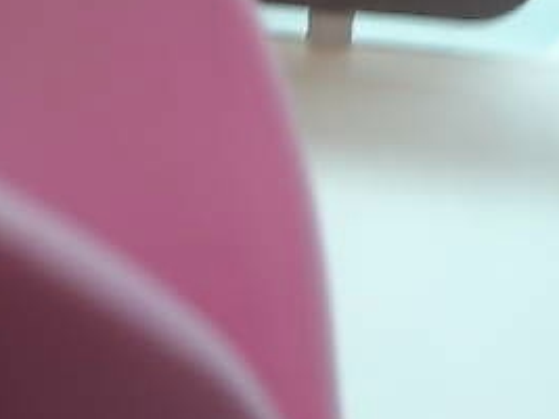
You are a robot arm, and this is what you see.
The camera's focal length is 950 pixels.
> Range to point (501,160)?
Approx. 42.8 centimetres
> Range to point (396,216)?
Approx. 39.3 centimetres
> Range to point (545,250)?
Approx. 37.5 centimetres
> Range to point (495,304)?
Approx. 34.9 centimetres
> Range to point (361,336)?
Approx. 33.7 centimetres
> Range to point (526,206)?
Approx. 39.9 centimetres
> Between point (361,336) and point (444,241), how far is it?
Approx. 6.5 centimetres
